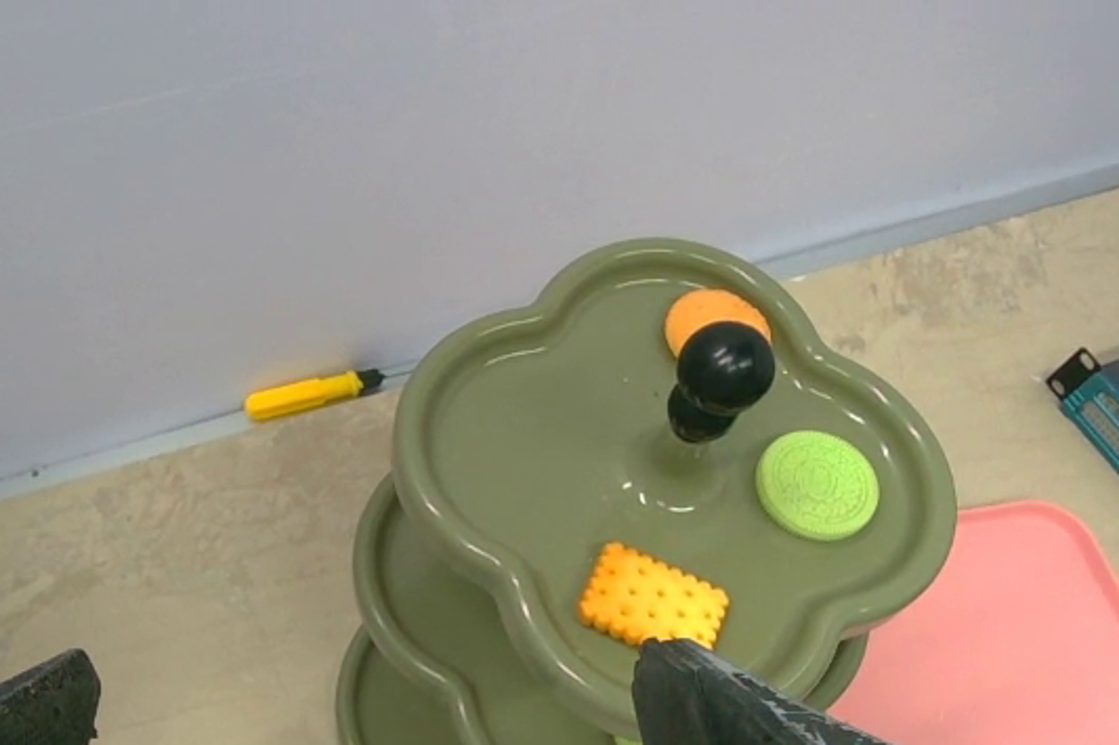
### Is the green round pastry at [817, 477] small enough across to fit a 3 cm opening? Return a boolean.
false

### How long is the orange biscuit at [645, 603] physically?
about 4.6 cm

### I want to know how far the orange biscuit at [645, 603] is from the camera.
about 30.5 cm

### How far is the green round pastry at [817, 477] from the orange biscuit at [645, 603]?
about 8.7 cm

